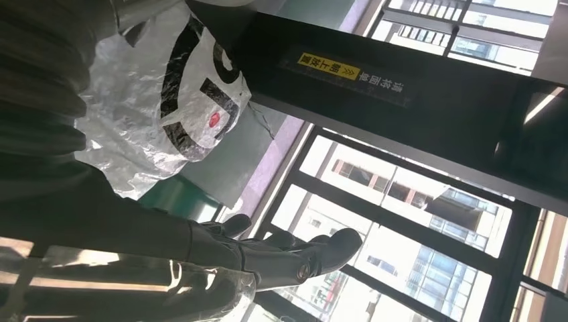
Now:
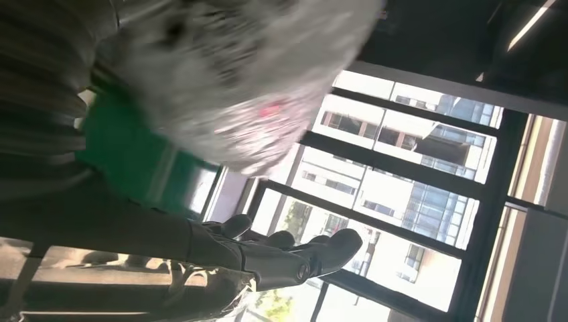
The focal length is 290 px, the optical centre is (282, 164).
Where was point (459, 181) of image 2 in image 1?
[469, 251]
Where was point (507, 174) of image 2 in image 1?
[523, 249]
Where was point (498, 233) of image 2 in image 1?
[512, 313]
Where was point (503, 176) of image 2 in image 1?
[518, 250]
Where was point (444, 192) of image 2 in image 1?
[452, 259]
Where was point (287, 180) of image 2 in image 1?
[290, 225]
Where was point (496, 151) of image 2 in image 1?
[511, 222]
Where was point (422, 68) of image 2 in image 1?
[436, 148]
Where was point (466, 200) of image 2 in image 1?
[476, 270]
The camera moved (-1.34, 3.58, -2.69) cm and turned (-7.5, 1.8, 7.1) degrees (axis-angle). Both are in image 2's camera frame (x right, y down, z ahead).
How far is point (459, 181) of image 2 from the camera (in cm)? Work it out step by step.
Same point in image 1: (469, 251)
Lens distortion: small
Corrected for the turn = (469, 251) rotated by (7.5, -1.8, -7.1) degrees = (459, 188)
Disparity in y = 188 − 181 = 7 px, too small to triangulate
Depth ≈ 180.3 cm
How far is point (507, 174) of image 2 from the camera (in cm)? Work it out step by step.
Same point in image 1: (523, 249)
Lens distortion: small
Corrected for the turn = (523, 249) rotated by (7.5, -1.8, -7.1) degrees = (509, 179)
Disparity in y = 179 − 174 = 5 px, too small to triangulate
Depth ≈ 172.1 cm
